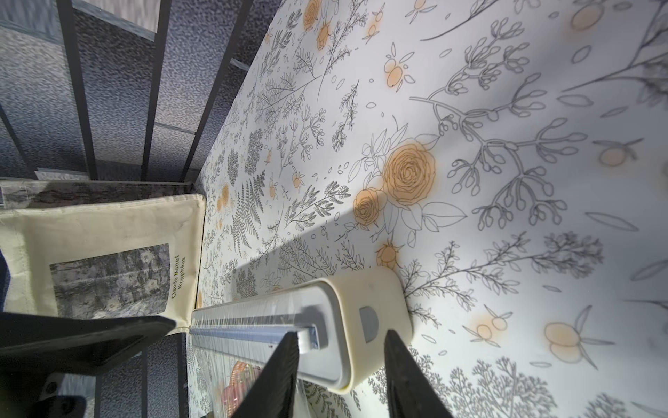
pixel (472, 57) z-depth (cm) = 12.7
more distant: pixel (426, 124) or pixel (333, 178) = pixel (333, 178)
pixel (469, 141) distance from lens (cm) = 12.8
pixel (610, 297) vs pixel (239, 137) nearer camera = pixel (610, 297)
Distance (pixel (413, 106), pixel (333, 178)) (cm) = 8.8
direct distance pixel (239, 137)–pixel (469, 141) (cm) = 36.5
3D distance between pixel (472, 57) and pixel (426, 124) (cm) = 3.8
